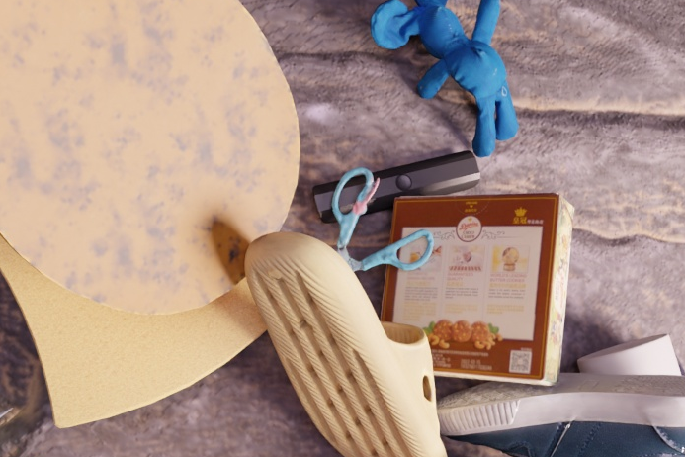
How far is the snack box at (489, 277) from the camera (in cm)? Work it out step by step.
Opposite edges: (382, 289), (567, 288)
True size ≈ 14.9 cm
Apparent size = √((567 − 382)² + (289 − 288)²) = 185 px
Focal length ≈ 910 px
Distance from the camera = focal length × true size / apparent size = 910 × 14.9 / 185 = 73.3 cm
